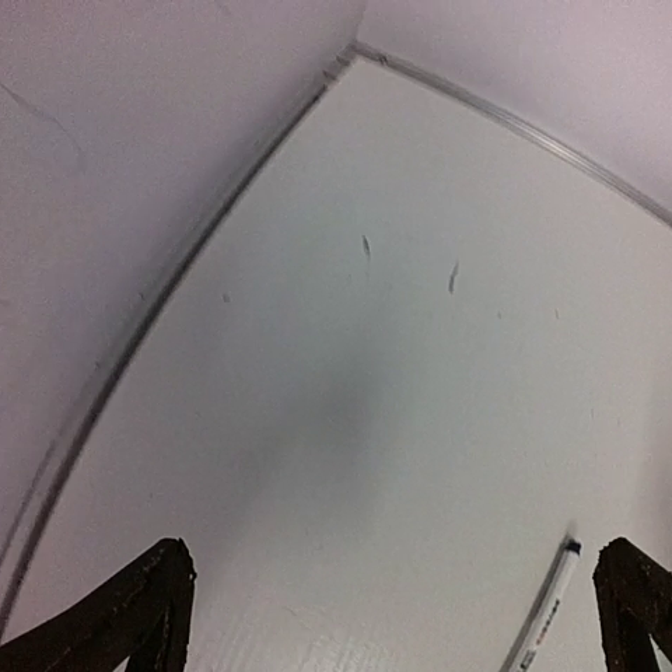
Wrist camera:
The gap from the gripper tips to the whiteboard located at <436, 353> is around 20.8 centimeters.
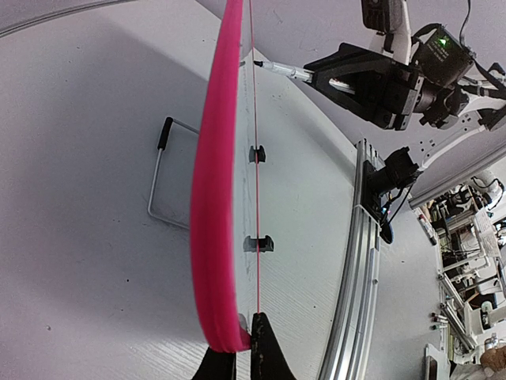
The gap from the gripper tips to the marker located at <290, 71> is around 17.6 centimeters.
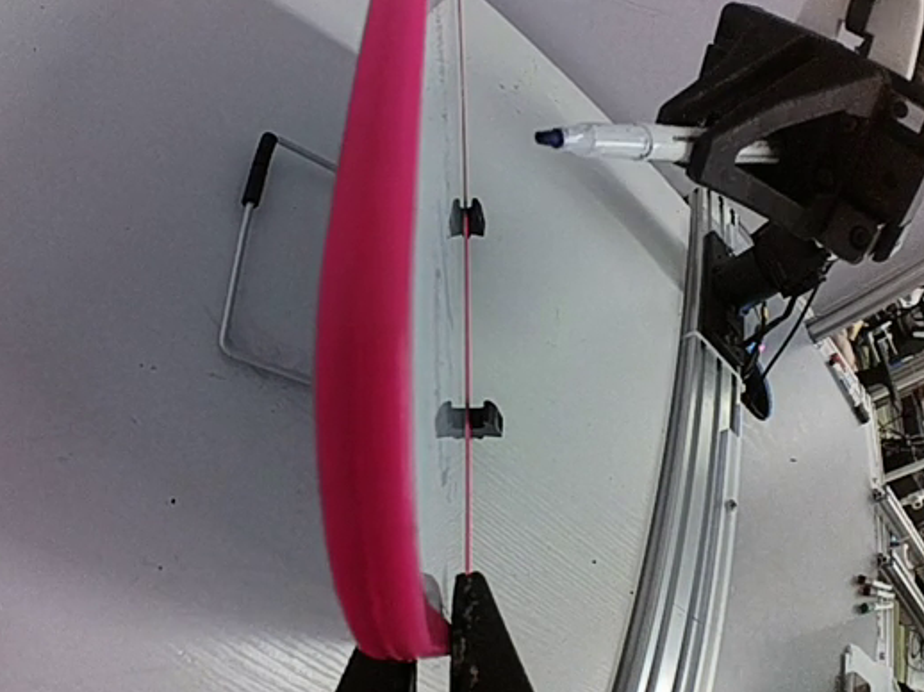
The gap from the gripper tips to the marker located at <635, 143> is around 11.1 centimeters.
